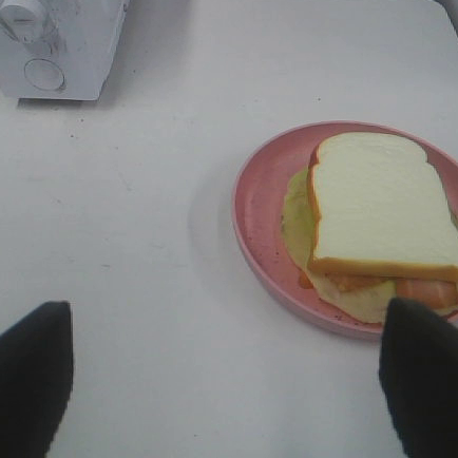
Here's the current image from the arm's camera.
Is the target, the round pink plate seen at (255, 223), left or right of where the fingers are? right
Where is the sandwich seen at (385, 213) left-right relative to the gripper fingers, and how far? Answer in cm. right 12.1
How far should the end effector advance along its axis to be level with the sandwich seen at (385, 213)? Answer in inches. 10.0
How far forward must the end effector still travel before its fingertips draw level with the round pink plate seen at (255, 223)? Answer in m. 0.294
